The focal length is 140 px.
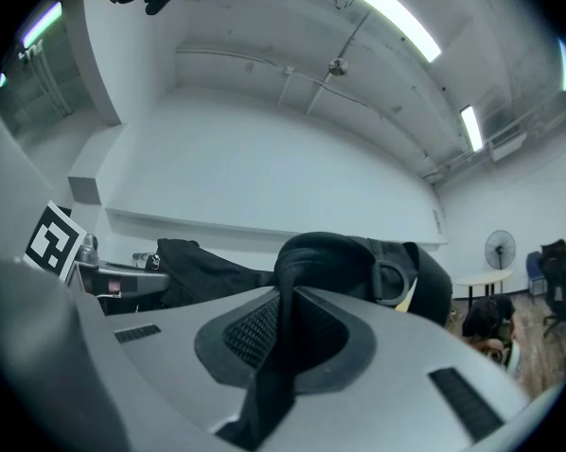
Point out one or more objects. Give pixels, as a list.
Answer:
- black strap (285, 328)
- bag (362, 268)

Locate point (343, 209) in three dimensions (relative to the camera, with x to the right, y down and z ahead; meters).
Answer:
(0.543, -0.148, 1.220)

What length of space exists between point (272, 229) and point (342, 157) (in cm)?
116.9

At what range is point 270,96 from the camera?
1309 mm

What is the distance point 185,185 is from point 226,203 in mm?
323

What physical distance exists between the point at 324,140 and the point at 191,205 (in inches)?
57.51

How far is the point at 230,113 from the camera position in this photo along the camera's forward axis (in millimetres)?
1129

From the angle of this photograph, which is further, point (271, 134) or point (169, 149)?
point (271, 134)

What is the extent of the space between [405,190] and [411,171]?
840mm

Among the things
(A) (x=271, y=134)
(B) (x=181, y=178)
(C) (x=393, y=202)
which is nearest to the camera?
(B) (x=181, y=178)

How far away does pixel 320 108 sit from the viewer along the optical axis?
1.430m

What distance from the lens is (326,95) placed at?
4.135ft

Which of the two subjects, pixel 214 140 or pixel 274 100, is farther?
pixel 274 100

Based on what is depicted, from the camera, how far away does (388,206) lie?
147.6 centimetres

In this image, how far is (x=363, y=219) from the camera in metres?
1.273

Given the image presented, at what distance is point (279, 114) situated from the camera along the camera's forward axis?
4.308 feet

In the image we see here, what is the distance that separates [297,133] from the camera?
130.8 centimetres

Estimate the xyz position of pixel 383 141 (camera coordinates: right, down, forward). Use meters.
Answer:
(1.571, -1.317, 1.721)
